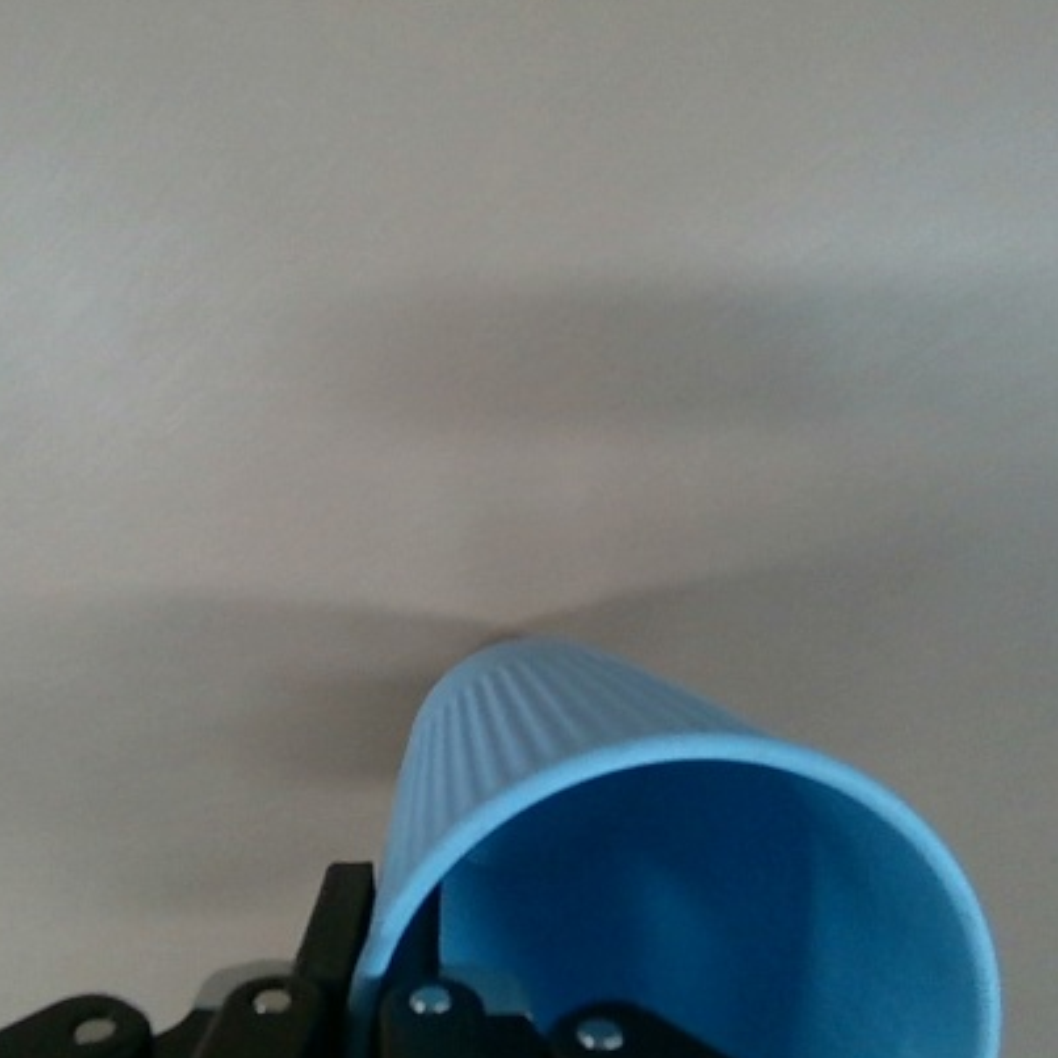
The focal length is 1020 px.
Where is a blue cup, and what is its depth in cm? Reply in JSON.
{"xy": [618, 844], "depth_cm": 22.6}
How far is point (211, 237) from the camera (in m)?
0.213
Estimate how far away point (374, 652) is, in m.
0.238
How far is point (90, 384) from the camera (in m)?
0.219
